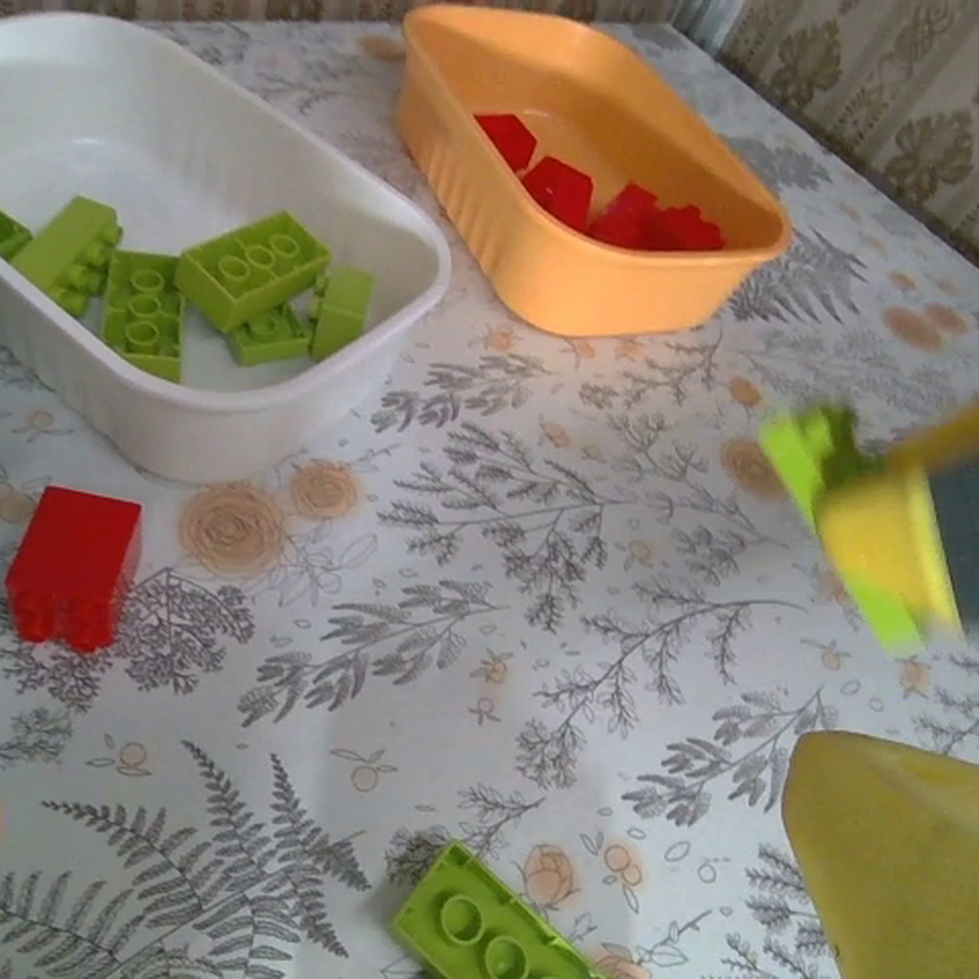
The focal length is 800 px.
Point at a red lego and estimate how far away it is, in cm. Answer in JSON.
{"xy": [72, 563], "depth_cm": 24.5}
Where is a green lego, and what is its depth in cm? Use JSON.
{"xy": [488, 926], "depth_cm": 23.1}
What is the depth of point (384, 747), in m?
0.265
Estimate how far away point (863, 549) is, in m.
0.185
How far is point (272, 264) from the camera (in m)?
0.342
